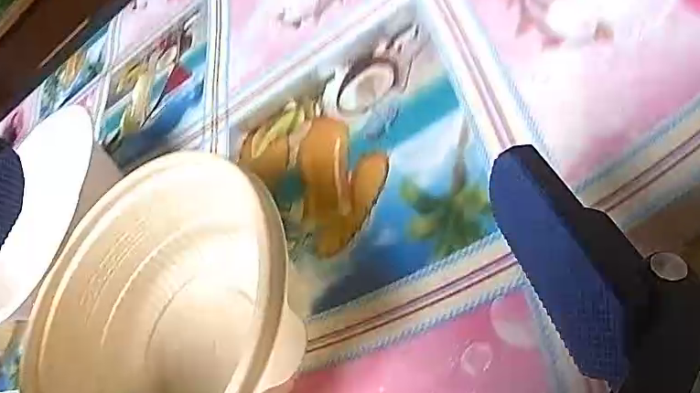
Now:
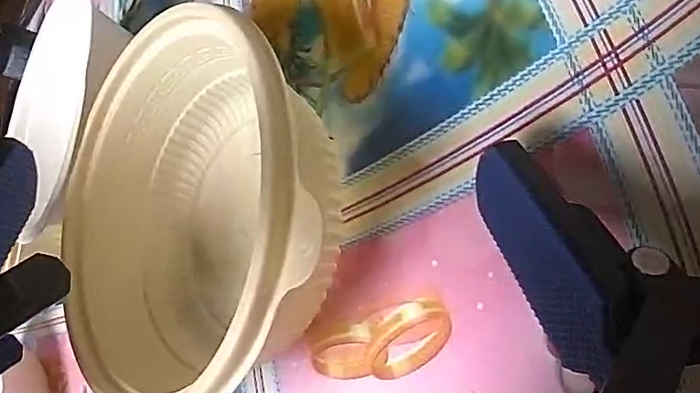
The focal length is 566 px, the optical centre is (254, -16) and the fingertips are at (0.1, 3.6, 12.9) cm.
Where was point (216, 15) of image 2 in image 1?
[219, 163]
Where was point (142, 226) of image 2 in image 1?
[103, 337]
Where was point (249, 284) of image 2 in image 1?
[235, 378]
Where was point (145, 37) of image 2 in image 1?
[146, 172]
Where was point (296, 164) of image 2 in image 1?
[285, 291]
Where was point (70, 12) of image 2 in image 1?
[66, 130]
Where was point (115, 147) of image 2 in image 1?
[90, 265]
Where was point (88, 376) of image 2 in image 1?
out of view
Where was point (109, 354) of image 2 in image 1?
out of view
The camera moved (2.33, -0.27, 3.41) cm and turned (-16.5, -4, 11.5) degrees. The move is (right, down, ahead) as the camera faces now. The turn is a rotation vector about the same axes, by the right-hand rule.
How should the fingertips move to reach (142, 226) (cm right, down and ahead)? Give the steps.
Same point in image 1: (103, 337)
Lens distortion: too large to triangulate
Estimated depth: about 22.9 cm
Right of the camera: about -4.9 cm
Down from the camera: about 10.7 cm
Offset = (right, down, depth) - fingertips = (-4.9, 10.7, 22.9) - (0.1, 3.6, 12.9) = (-5.0, 7.1, 10.0) cm
Between the fingers? no
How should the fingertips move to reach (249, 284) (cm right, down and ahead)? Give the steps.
Same point in image 1: (235, 378)
Lens distortion: too large to triangulate
Estimated depth: about 11.7 cm
Right of the camera: about -0.1 cm
Down from the camera: about 6.9 cm
Offset = (right, down, depth) - fingertips = (-0.1, 6.9, 11.7) - (0.1, 3.6, 12.9) = (-0.2, 3.3, -1.2) cm
Between the fingers? no
